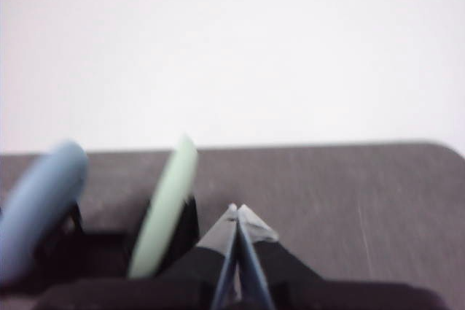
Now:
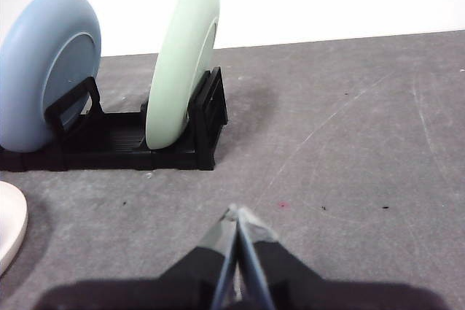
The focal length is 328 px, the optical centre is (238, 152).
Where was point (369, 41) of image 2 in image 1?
[323, 147]
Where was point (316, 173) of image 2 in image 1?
hidden
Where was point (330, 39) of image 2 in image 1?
[290, 143]
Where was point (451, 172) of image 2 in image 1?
hidden
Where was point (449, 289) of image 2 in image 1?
out of view
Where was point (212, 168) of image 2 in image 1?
hidden
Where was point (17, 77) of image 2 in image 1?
[14, 231]
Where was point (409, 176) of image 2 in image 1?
hidden
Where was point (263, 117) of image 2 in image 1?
hidden
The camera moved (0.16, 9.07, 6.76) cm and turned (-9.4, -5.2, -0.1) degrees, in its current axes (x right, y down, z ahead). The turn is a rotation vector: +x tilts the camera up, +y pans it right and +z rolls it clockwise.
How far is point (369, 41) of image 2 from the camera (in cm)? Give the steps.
Match in image 1: (323, 147)
Lens distortion: small
Corrected for the turn = (323, 147) rotated by (9.4, 5.2, 0.1) degrees = (357, 92)
Shift in y = 92 - 41 = 51 px
Pixels from centre = 92 - 152 = -60 px
Depth = (focal length * move down - pixels from centre * move ahead) / shift = (328 * 9.07 - (-60) * 6.76) / 51 = (2974.96 - (-405.6)) / 51 = 3380.56 / 51 = 66.3 cm
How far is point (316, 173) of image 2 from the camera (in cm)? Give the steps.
Match in image 1: hidden, so can't triangulate
Depth by eye ≈ 34.1 cm
